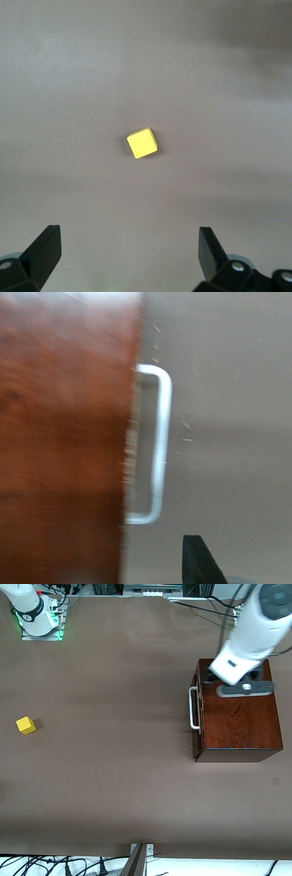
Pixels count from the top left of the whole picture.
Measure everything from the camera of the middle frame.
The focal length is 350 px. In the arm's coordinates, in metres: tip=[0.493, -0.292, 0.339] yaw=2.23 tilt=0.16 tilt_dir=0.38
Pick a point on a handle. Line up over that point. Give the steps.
Handle: at (157, 445)
Where the gripper would land: (95, 447)
Offset right in the image ≈ 0.078 m
Offset up in the image ≈ -0.073 m
Image right, in the arm's axes = (cos(yaw), sin(yaw)) = (cos(2.23), sin(2.23)) = (-0.612, 0.790)
Image up, in the arm's axes = (-sin(yaw), cos(yaw)) = (-0.790, -0.612)
Move = offset right × image right + offset up × image up = 0.078 × (-0.612, 0.790) + (-0.073) × (-0.790, -0.612) = (0.010, 0.106) m
New position = tip + move = (0.493, -0.292) + (0.010, 0.106) = (0.503, -0.186) m
Distance to move = √(0.010² + 0.106²) = 0.106 m
Lined up before moving (within 0.02 m)? 0.106 ≥ 0.02, so no
